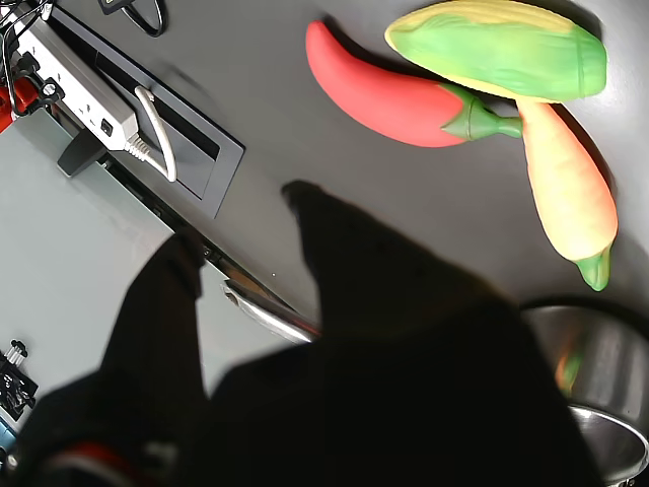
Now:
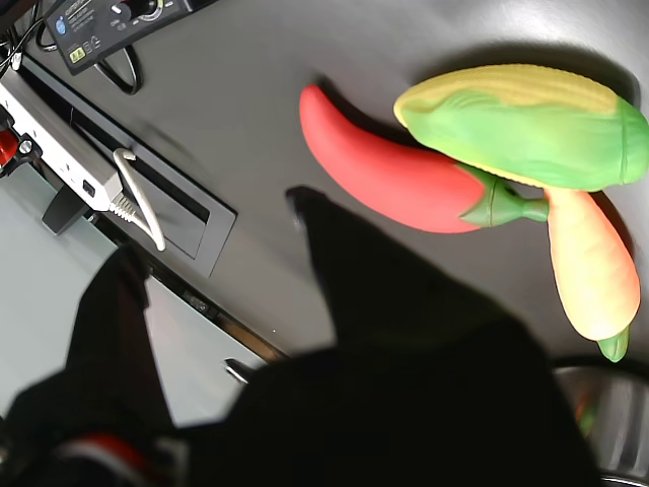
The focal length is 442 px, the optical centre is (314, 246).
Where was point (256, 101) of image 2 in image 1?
[268, 39]
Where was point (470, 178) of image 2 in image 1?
[450, 95]
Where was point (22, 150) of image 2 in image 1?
[46, 92]
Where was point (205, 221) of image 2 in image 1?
[214, 158]
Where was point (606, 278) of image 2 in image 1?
[580, 194]
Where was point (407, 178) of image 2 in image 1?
[395, 95]
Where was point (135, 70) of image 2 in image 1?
[161, 14]
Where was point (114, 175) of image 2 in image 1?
[131, 115]
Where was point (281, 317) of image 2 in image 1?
[280, 258]
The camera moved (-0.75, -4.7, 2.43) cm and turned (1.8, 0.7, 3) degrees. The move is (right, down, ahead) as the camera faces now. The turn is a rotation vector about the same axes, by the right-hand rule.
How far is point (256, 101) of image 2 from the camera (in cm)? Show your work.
In image 1: (268, 39)
Lens distortion: too large to triangulate
Depth by eye ≈ 26.6 cm
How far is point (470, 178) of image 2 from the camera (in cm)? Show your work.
In image 1: (450, 95)
Lens distortion: too large to triangulate
Depth by eye ≈ 19.8 cm
